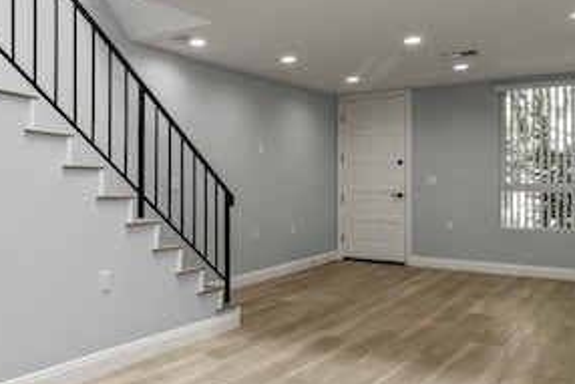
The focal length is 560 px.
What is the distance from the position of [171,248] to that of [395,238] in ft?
15.1

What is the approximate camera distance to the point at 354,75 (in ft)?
21.7

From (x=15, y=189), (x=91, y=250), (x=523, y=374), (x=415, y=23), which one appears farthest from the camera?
(x=415, y=23)

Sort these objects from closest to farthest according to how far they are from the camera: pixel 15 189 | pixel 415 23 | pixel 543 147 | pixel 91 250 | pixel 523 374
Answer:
pixel 15 189 → pixel 91 250 → pixel 523 374 → pixel 415 23 → pixel 543 147

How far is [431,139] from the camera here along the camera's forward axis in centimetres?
755

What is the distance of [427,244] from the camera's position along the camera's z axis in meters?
7.59

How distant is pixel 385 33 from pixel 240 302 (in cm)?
270

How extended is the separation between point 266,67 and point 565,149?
11.7 feet

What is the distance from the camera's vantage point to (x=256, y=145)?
6454mm

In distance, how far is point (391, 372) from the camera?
3530mm

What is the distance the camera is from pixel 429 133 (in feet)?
24.8

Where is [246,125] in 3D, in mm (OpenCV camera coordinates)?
(-500, -755, 6296)

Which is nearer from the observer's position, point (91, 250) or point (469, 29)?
point (91, 250)

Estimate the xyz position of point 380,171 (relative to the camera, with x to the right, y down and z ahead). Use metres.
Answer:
(1.20, -0.28, 7.88)

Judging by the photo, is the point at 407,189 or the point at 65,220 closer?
the point at 65,220

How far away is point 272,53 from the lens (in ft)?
17.6

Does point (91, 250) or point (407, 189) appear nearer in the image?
point (91, 250)

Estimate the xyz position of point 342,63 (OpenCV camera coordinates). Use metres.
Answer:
(0.53, -1.33, 5.91)

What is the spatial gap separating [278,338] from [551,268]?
13.5 ft

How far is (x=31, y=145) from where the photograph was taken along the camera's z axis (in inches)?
106

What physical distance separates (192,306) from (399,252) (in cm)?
436

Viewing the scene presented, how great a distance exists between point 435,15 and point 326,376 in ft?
8.77

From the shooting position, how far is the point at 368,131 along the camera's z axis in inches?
313
